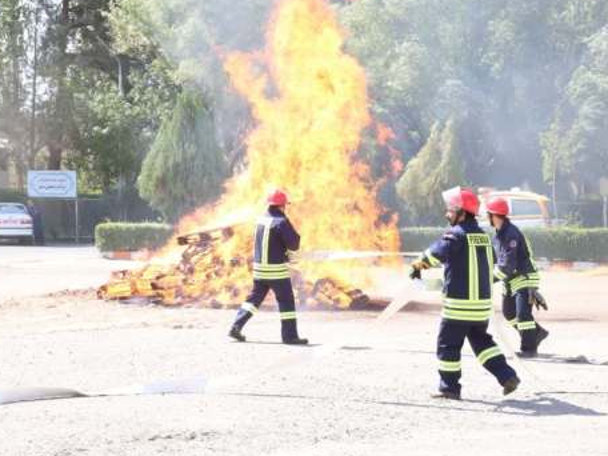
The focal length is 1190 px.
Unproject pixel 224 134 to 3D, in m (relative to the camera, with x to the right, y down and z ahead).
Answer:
(-2.32, -2.75, 34.92)

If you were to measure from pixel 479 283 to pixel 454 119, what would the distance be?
22232 mm

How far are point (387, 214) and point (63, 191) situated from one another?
45.5 ft

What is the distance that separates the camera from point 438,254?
896 centimetres

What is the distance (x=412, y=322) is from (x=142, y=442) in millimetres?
8022

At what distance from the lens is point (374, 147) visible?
94.4ft

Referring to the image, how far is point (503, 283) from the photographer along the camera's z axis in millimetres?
11520

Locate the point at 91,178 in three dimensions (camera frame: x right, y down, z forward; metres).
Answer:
(-9.14, -2.15, 51.13)

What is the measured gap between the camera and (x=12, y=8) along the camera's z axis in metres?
42.8

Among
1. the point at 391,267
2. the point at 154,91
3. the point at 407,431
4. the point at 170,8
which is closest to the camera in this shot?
the point at 407,431

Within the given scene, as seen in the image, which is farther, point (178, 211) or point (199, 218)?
point (178, 211)

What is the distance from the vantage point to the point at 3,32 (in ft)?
140

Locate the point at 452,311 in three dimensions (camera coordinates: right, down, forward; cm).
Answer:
(110, 62, 891)

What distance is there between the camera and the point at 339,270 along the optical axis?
1672cm

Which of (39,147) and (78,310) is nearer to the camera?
(78,310)

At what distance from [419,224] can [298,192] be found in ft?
49.0

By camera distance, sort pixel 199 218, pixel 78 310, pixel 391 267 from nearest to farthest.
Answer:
pixel 78 310 → pixel 199 218 → pixel 391 267

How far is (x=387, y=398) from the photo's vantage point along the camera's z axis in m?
8.87

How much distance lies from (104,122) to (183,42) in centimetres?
1269

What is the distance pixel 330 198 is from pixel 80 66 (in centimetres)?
3541

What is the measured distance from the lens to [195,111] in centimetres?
3004

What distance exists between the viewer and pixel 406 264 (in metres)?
25.4

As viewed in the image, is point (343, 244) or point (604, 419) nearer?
point (604, 419)
